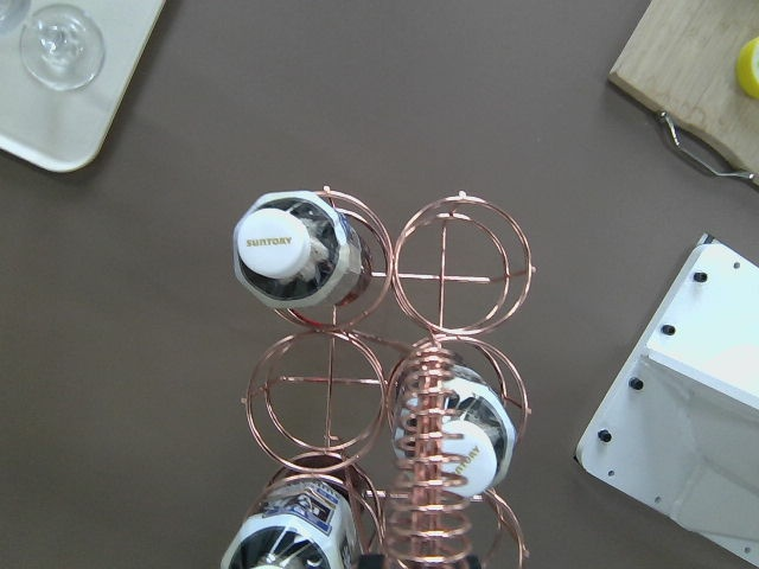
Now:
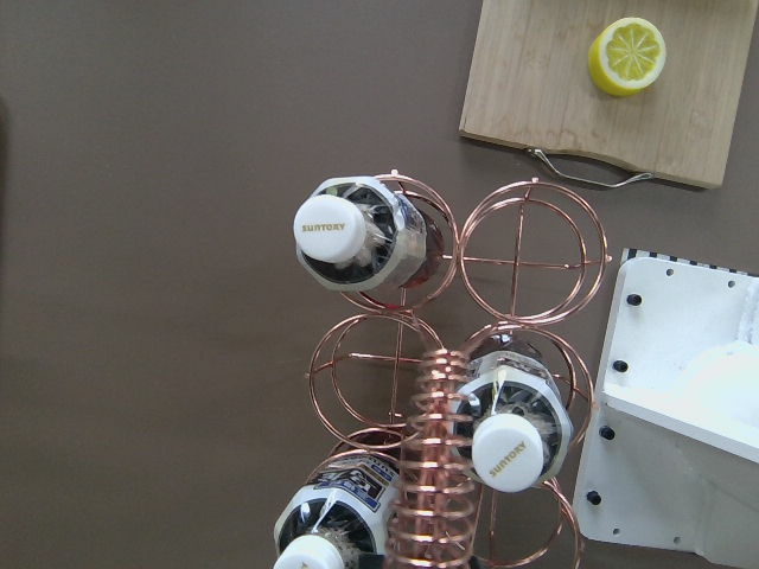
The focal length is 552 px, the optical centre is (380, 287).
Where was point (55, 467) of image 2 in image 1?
[76, 225]
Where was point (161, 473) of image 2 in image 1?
[183, 271]
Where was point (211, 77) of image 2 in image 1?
out of view
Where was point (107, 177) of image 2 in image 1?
out of view
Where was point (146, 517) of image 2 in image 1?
[152, 309]
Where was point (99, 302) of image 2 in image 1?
[182, 75]
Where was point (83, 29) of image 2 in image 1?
out of view
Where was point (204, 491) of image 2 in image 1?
[219, 304]
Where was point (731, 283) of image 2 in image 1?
out of view
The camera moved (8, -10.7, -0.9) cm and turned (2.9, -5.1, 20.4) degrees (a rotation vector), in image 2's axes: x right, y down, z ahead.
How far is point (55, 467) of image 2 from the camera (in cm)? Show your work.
Match in image 1: (76, 225)
Lens distortion: small
Corrected for the turn = (76, 225) rotated by (-2.9, 5.1, -20.4) degrees = (139, 351)
Parallax in y = 351 - 467 = -116 px
Pixels from centre = 351 - 287 = 64 px
Depth = (focal length × move down - pixels from centre × move ahead) / parallax = (552 × (-10.7) - 64 × (-0.9)) / (-116) = (-5906.4 - (-57.6)) / (-116) = -5848.8 / (-116) = 50.4 cm
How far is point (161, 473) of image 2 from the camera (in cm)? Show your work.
Match in image 1: (183, 271)
Lens distortion: small
Corrected for the turn = (183, 271) rotated by (-2.9, 5.1, -20.4) degrees = (247, 358)
Parallax in y = 358 - 473 = -115 px
Pixels from centre = 358 - 287 = 71 px
Depth = (focal length × move down - pixels from centre × move ahead) / parallax = (552 × (-10.7) - 71 × (-0.9)) / (-115) = (-5906.4 - (-63.9)) / (-115) = -5842.5 / (-115) = 50.8 cm
